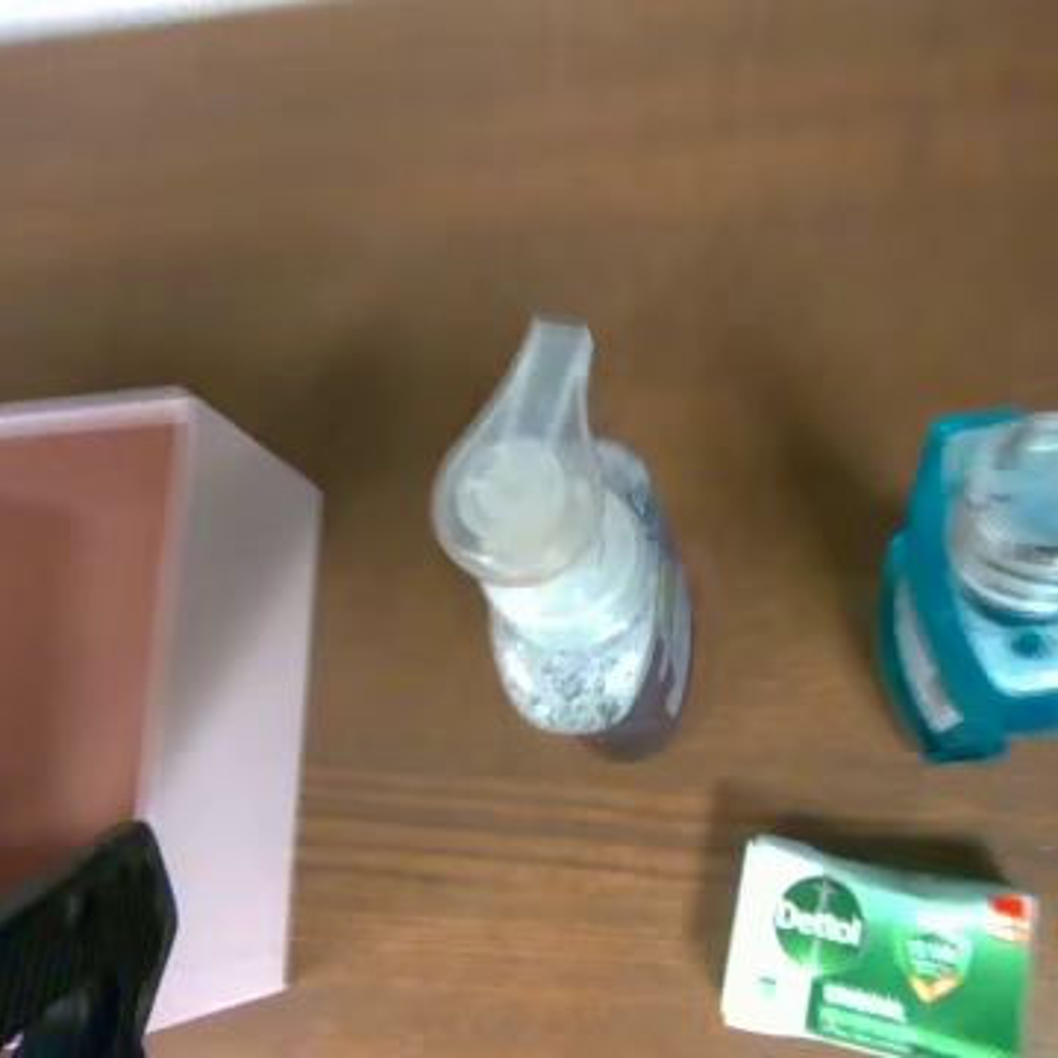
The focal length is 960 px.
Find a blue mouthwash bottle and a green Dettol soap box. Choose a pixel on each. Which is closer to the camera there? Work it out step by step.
Blue mouthwash bottle: at (1030, 524), depth ≈ 17.0 cm
Green Dettol soap box: at (880, 956), depth ≈ 28.1 cm
Comparison: 17.0 < 28.1
Closer: blue mouthwash bottle
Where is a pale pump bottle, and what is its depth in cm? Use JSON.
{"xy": [548, 515], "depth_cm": 19.3}
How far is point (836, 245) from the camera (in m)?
0.392
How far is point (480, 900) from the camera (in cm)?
33.5
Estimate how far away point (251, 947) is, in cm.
32.2
